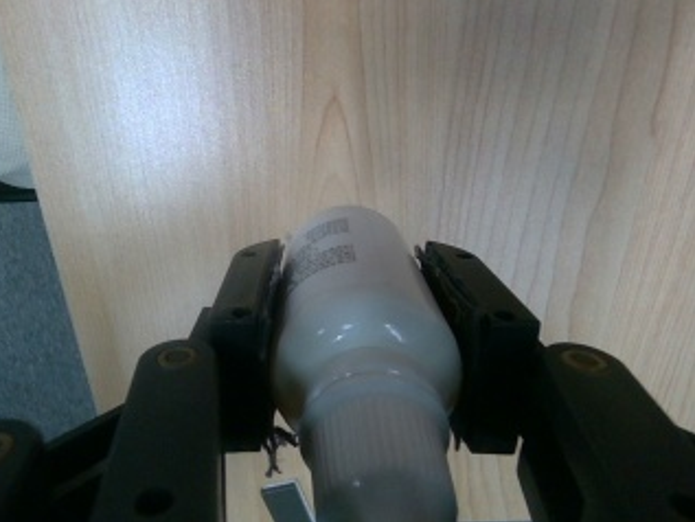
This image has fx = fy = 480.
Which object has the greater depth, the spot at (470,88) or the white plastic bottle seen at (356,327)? spot at (470,88)
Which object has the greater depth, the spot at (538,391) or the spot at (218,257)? spot at (218,257)
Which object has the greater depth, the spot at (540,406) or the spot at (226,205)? spot at (226,205)
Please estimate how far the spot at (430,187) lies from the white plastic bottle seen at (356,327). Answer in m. 0.140
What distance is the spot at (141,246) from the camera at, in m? 0.202
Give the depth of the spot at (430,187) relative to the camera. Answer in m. 0.204
